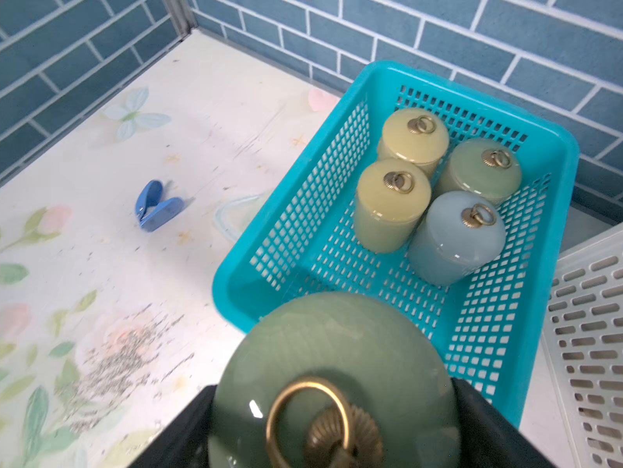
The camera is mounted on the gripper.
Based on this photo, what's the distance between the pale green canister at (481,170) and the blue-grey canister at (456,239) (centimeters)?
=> Around 9.6 cm, point to point.
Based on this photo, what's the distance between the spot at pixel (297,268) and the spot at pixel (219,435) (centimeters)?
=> Around 27.5 cm, point to point.
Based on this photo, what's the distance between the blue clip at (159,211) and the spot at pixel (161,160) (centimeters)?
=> Around 11.0 cm, point to point.
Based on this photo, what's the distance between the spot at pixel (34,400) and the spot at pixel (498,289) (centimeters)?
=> Around 52.9 cm, point to point.
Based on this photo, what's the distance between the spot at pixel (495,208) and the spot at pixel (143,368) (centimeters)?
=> Around 43.1 cm, point to point.
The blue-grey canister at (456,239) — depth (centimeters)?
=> Roughly 26.1 cm.
